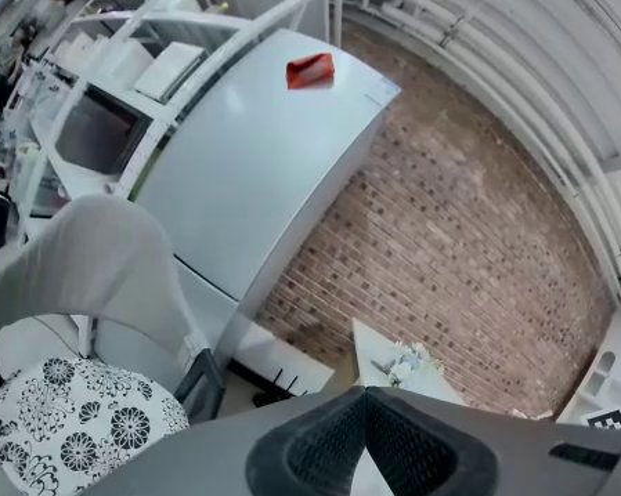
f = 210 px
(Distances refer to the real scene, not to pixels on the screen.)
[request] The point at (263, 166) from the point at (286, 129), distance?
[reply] approx. 13.2 centimeters
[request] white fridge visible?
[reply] yes
